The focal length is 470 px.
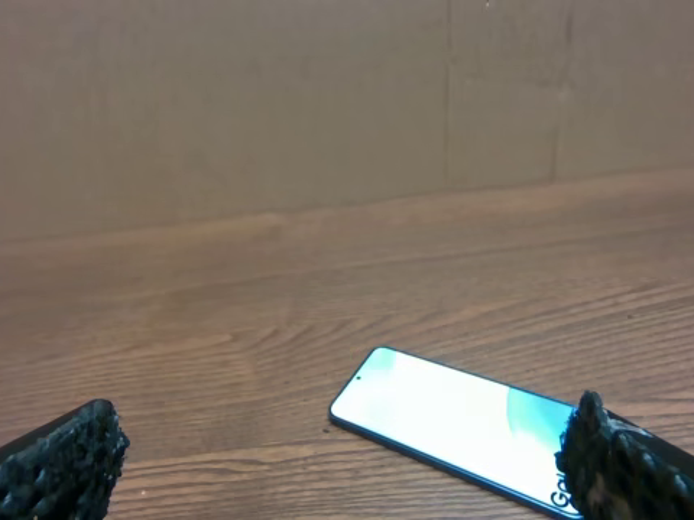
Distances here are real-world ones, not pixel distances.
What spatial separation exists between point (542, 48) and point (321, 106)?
0.28 m

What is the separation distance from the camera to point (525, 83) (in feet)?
1.89

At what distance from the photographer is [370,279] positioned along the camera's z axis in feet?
1.51

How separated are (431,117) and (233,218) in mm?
286

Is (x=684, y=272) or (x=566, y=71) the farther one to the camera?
(x=566, y=71)

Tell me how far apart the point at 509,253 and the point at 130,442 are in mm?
375

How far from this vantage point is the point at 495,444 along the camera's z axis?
0.28m

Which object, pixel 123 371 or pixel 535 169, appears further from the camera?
pixel 535 169

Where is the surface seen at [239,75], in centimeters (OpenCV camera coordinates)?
(-12.7, -21.7, 55.1)

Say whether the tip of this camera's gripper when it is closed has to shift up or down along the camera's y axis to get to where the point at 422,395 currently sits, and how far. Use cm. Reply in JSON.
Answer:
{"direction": "down", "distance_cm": 5.7}

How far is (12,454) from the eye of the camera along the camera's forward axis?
69mm

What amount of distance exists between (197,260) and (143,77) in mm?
225

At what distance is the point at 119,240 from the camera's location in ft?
1.97

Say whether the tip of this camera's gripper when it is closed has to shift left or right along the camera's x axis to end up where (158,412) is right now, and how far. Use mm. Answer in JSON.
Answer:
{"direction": "left", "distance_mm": 135}

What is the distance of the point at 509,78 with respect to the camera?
0.57 meters

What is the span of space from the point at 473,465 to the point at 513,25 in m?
0.50

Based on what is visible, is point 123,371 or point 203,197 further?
point 203,197

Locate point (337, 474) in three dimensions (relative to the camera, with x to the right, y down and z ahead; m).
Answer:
(-0.006, 0.128, 0.278)

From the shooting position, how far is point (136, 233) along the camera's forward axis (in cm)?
61.2

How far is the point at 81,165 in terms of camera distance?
0.59 metres

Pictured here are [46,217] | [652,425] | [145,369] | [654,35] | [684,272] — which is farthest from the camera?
[46,217]

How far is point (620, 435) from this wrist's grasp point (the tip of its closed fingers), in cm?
5.0

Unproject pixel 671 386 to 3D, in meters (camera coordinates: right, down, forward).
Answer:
(0.218, 0.085, 0.310)

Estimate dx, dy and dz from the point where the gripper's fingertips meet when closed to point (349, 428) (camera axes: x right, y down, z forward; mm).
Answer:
(1, 75, 208)

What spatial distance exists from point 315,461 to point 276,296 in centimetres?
19.2

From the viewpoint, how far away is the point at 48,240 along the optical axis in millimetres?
622

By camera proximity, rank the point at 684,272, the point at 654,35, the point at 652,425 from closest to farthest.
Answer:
the point at 652,425 → the point at 684,272 → the point at 654,35
